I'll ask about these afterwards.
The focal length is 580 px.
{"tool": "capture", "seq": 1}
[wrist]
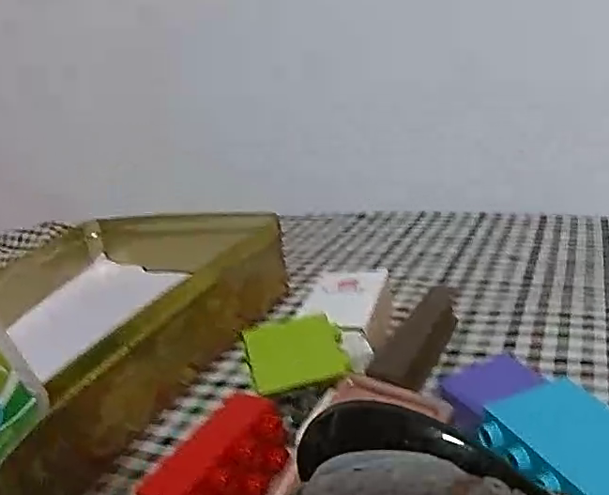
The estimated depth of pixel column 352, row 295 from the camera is 11.9 inches.
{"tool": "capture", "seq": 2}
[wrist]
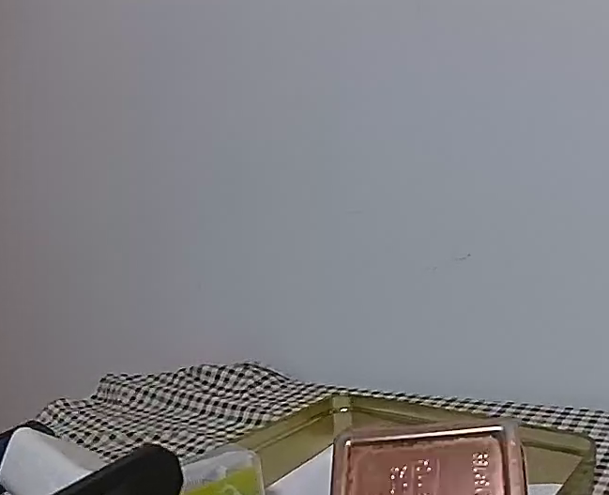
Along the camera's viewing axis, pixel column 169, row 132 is 29.3 inches out.
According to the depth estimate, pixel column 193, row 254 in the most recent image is 29.3 inches from the camera.
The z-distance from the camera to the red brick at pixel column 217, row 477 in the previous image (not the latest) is 7.1 inches.
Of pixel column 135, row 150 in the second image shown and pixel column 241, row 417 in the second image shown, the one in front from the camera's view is pixel column 241, row 417 in the second image shown.
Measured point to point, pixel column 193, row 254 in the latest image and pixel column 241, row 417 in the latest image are 10.8 inches apart.
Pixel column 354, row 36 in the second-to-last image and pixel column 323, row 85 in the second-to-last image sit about 2.2 inches from each other.
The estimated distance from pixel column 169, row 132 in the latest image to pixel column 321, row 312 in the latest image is 12.7 inches.
